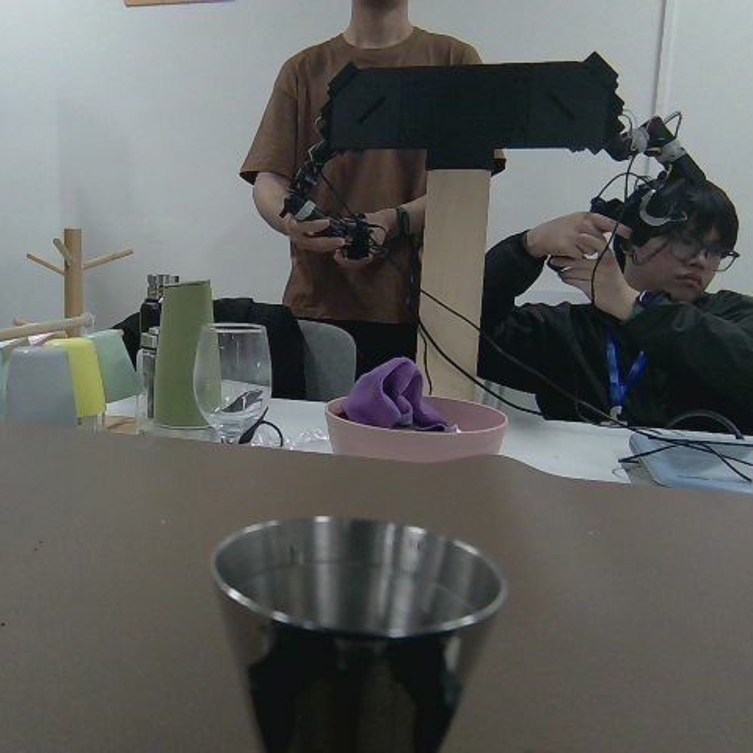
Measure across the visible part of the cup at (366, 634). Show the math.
Real size ~ 3.8 cm
Edges: (228, 634), (485, 634)
Apparent size = 485 - 228 = 257 px
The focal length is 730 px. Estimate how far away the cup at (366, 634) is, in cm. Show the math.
Depth = focal length * real size / apparent size = 730 * 3.8 / 257 = 10.8 cm
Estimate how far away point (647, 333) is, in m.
1.202
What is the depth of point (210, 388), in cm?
67.5
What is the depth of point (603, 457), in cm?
100.5
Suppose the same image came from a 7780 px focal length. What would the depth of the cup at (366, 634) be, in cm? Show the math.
Depth = focal length * real size / apparent size = 7780 * 3.8 / 257 = 115.0 cm
